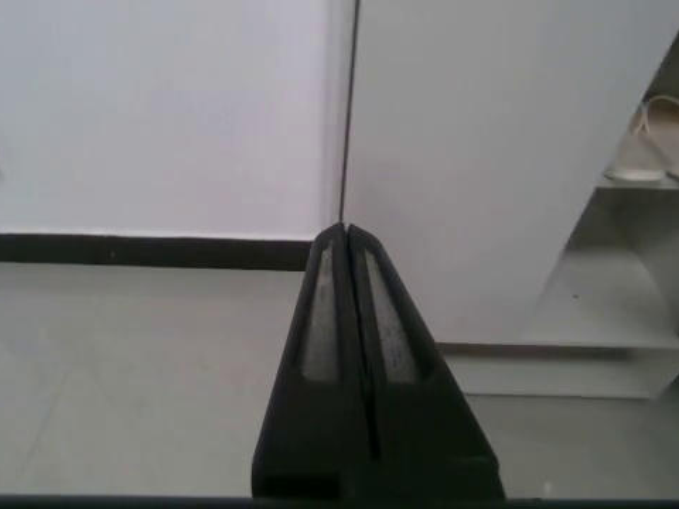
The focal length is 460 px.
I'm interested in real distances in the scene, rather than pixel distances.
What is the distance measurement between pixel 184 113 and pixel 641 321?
65.8cm

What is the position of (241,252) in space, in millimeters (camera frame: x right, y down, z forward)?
(-167, -3, 771)

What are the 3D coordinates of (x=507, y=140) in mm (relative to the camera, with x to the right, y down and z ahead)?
(138, -94, 393)

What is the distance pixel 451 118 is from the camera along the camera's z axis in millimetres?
376

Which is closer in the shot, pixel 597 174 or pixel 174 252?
pixel 597 174

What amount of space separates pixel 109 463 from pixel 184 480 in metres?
0.101

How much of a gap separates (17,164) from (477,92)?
655 mm

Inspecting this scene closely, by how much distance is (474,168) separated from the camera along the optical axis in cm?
40.8

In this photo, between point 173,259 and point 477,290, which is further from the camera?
point 173,259

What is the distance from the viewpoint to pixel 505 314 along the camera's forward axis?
54.3 cm

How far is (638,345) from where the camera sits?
23.25 inches

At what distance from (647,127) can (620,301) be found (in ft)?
0.723

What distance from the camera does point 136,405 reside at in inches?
24.26

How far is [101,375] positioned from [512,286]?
56.4cm

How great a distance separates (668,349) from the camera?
0.632 meters

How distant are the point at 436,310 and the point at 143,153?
46.5 centimetres

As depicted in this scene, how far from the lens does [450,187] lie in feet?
1.379

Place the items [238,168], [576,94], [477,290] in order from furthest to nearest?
[238,168]
[477,290]
[576,94]

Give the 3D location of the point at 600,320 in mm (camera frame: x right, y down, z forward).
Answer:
(330, 84, 604)

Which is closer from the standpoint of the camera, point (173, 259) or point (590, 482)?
point (590, 482)

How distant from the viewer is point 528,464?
60.6cm

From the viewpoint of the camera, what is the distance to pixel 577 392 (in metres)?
0.681

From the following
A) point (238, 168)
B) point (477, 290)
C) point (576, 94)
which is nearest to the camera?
point (576, 94)
